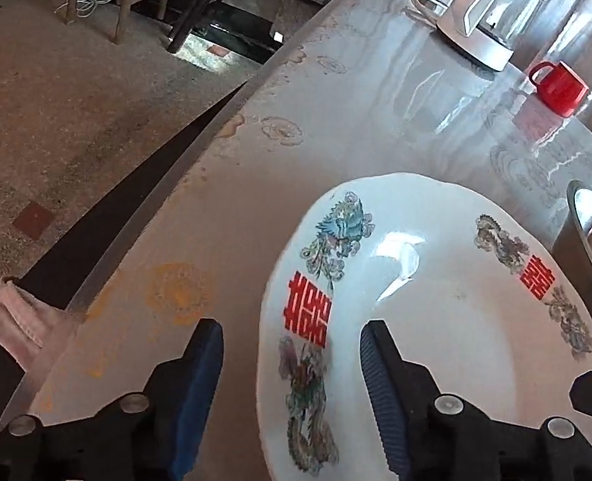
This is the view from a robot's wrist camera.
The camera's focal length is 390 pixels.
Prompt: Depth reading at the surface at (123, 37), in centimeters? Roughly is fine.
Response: Approx. 154 cm

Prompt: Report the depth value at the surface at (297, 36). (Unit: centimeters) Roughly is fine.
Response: Approx. 31 cm

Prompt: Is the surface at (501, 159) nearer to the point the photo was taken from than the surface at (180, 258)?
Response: No

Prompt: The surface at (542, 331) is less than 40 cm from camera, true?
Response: Yes

